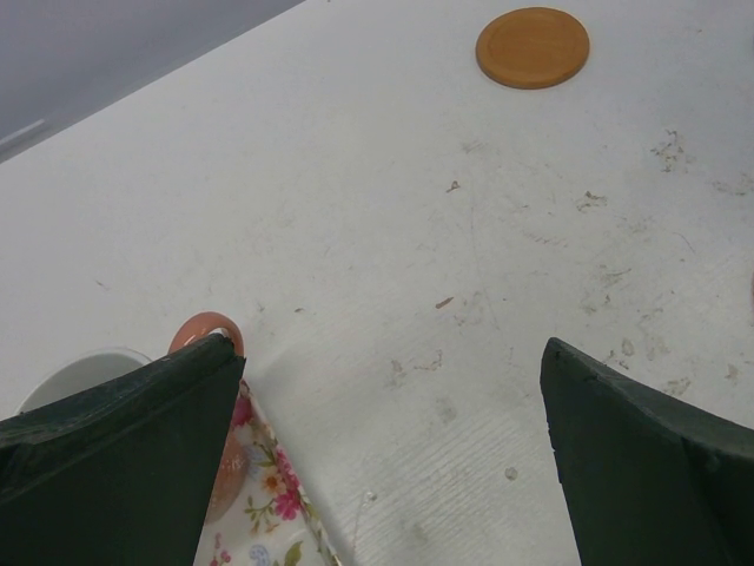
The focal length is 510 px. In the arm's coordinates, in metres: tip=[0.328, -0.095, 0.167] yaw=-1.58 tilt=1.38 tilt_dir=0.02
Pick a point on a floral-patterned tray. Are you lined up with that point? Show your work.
Floral-patterned tray: at (268, 533)
Going straight down, the gripper lands at: (436, 452)
Error right in the image ≈ -0.094 m
Error up in the image ≈ -0.043 m
Image right, in the arm's axes = (cos(yaw), sin(yaw)) = (cos(-1.58), sin(-1.58)) = (-0.009, -1.000)
Image up, in the arm's axes = (-sin(yaw), cos(yaw)) = (1.000, -0.009)
Move = error right × image right + error up × image up = -0.094 × (-0.009, -1.000) + (-0.043) × (1.000, -0.009) = (-0.042, 0.094) m
New position = tip + move = (0.328, -0.095) + (-0.042, 0.094) = (0.286, -0.001) m
Length of the move = √((-0.042)² + 0.094²) = 0.103 m
Lined up (within 0.02 m)? 0.103 ≥ 0.02, so no
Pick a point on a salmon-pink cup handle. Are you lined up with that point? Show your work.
Salmon-pink cup handle: at (198, 323)
Going straight down, the gripper lands at: (436, 452)
Error right in the image ≈ -0.110 m
Error up in the image ≈ 0.049 m
Image right, in the arm's axes = (cos(yaw), sin(yaw)) = (cos(-1.58), sin(-1.58)) = (-0.009, -1.000)
Image up, in the arm's axes = (-sin(yaw), cos(yaw)) = (1.000, -0.009)
Move = error right × image right + error up × image up = -0.110 × (-0.009, -1.000) + 0.049 × (1.000, -0.009) = (0.050, 0.110) m
New position = tip + move = (0.328, -0.095) + (0.050, 0.110) = (0.378, 0.015) m
Length of the move = √(0.050² + 0.110²) = 0.121 m
Lined up (within 0.02 m)? 0.121 ≥ 0.02, so no
